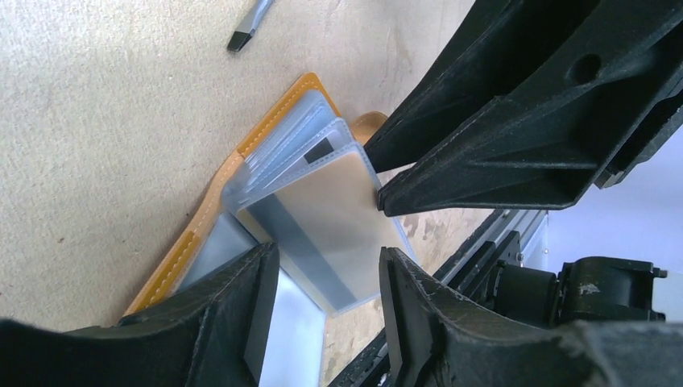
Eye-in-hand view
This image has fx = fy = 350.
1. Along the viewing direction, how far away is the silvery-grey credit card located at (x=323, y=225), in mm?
Somewhere near 153 mm.
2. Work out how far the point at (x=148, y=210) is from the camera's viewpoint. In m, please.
I'd say 0.127 m.
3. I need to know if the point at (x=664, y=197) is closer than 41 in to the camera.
Yes
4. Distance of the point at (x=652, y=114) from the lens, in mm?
It's about 122 mm away.
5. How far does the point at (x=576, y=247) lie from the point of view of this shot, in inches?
24.1 in or so.
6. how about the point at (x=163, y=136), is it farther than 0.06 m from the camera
Yes
